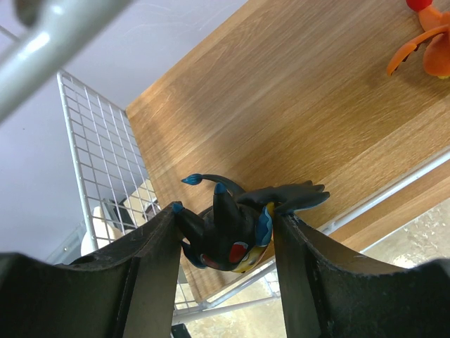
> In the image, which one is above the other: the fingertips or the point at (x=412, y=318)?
The fingertips
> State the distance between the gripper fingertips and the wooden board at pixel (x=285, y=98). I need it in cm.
8.9 centimetres
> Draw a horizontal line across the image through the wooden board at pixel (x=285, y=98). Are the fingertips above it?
No
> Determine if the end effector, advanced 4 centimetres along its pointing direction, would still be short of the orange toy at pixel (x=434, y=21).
Yes
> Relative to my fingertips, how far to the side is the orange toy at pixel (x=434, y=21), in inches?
Right: 4.5 inches
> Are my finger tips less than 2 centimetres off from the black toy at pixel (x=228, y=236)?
No
